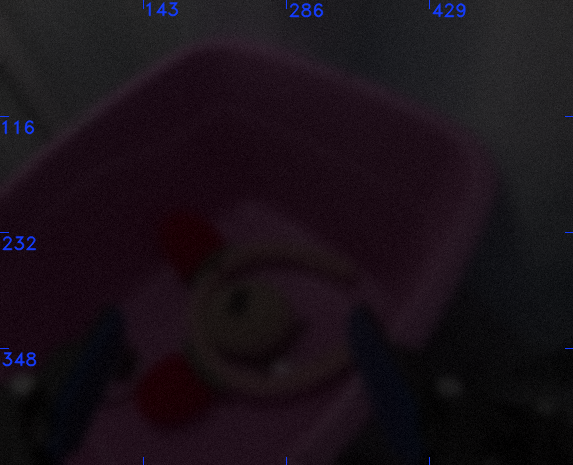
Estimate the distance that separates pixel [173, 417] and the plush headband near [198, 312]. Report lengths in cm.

about 9.5 cm

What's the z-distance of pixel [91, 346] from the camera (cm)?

about 8.4 cm

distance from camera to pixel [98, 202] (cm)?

about 26.6 cm

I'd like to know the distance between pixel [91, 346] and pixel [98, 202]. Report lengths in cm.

about 21.5 cm

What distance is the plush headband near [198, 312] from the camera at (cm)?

about 30.6 cm

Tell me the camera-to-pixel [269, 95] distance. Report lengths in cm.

about 26.9 cm

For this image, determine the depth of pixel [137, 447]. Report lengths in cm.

about 27.0 cm

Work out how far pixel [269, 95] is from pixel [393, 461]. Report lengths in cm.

about 31.6 cm

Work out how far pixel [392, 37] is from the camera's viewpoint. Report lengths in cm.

about 23.9 cm

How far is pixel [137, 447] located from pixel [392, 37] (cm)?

about 40.3 cm

